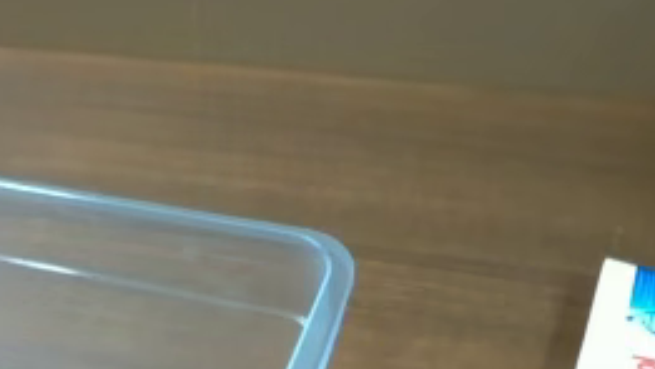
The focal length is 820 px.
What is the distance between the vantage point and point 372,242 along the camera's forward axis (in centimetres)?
43.5

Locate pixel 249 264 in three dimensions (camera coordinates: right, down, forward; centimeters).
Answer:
(-2.6, 2.7, 27.6)

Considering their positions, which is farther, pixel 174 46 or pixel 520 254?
pixel 174 46

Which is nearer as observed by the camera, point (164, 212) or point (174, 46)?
point (164, 212)

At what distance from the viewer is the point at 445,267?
416mm

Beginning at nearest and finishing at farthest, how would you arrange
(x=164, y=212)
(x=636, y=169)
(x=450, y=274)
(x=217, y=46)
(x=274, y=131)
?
(x=164, y=212) → (x=450, y=274) → (x=636, y=169) → (x=274, y=131) → (x=217, y=46)

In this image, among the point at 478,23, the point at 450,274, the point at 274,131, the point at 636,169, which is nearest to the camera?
the point at 450,274

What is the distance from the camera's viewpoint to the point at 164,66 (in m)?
0.637

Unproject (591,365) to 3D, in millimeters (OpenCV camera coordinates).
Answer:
(104, 71, 321)

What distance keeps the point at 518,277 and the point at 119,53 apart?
0.395m

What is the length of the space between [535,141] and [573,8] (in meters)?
0.111

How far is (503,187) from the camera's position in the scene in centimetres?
48.7

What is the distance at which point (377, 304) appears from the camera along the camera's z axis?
15.32 inches

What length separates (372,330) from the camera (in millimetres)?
375

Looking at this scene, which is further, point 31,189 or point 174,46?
point 174,46

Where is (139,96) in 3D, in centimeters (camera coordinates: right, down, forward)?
(-13.6, -6.4, 59.1)

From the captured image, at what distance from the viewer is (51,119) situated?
55.7cm

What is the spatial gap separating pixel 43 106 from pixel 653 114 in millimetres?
432

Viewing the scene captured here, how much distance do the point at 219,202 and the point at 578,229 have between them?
0.660 ft

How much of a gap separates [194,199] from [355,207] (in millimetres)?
92

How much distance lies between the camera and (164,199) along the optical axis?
470 millimetres

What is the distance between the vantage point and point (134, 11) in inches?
25.17

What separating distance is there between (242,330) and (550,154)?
294 mm
